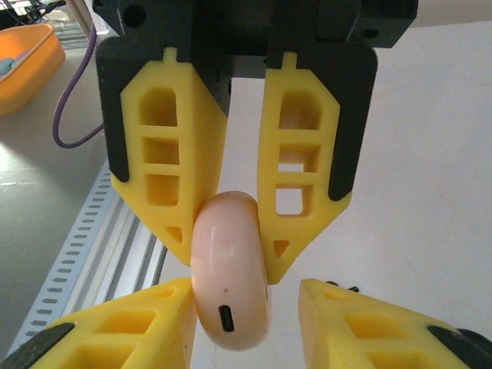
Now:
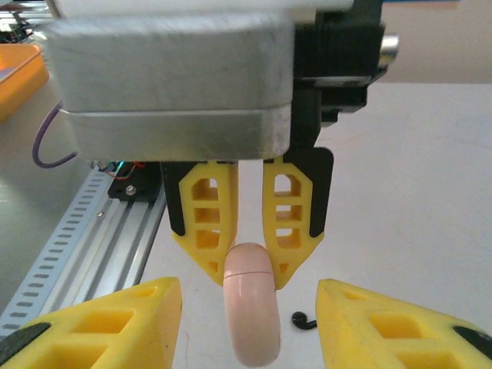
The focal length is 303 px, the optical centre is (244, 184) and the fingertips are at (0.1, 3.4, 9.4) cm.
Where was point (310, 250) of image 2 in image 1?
[327, 222]
